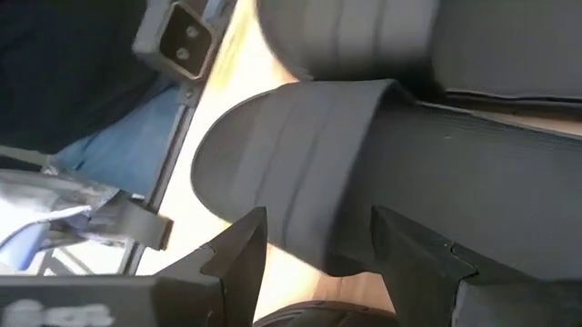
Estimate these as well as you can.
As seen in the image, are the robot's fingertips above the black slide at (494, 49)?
No.

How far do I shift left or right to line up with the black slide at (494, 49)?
From here, 84mm right.

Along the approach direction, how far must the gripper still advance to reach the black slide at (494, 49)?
Estimated 52mm.

